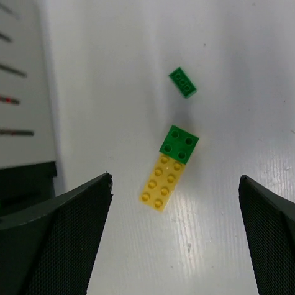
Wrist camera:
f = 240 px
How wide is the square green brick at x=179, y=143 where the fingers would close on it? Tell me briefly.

Edge to edge, the square green brick at x=179, y=143 spans 3.1 cm.

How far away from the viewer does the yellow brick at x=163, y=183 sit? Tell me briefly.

The depth of the yellow brick at x=163, y=183 is 27.5 cm.

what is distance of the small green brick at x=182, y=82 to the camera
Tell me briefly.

The small green brick at x=182, y=82 appears at a camera distance of 26.9 cm.

